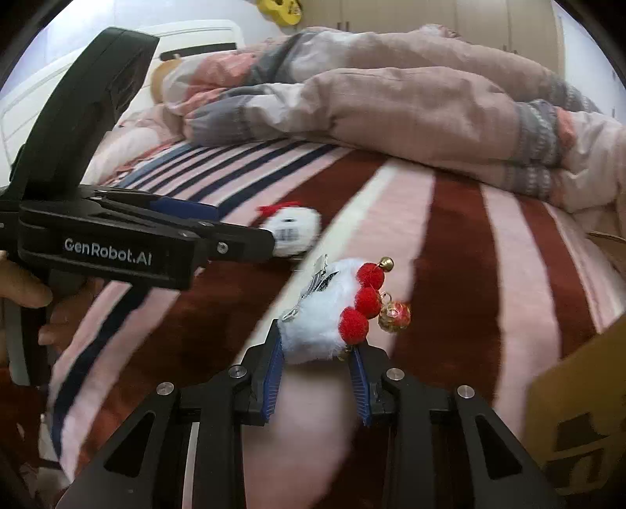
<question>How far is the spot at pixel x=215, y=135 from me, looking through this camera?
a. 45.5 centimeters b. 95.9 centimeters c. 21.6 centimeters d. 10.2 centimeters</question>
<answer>a. 45.5 centimeters</answer>
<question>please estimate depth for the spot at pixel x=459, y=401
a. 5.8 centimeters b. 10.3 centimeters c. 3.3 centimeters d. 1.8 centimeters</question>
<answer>a. 5.8 centimeters</answer>
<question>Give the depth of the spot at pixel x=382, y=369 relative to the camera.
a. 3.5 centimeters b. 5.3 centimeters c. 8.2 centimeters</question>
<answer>c. 8.2 centimeters</answer>
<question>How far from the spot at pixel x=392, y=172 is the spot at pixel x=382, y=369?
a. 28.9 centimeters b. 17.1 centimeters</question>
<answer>a. 28.9 centimeters</answer>
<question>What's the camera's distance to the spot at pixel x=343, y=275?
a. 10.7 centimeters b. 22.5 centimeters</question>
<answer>a. 10.7 centimeters</answer>
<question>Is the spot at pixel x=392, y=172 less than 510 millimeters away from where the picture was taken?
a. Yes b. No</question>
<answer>a. Yes</answer>
